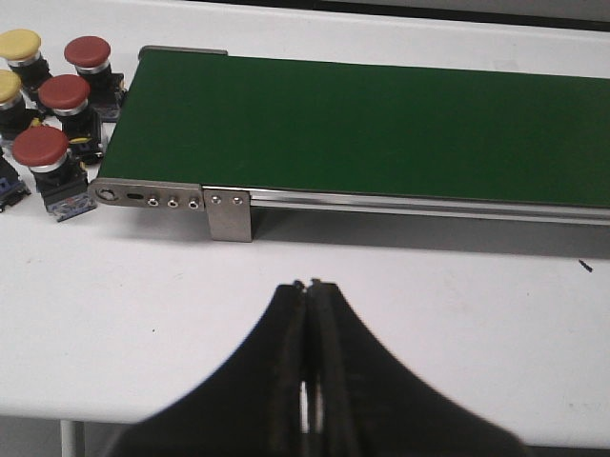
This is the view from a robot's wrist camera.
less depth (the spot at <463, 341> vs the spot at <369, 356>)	spot at <369, 356>
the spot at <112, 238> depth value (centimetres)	38.6
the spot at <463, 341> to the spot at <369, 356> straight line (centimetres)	29.9
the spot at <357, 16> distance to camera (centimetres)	59.2
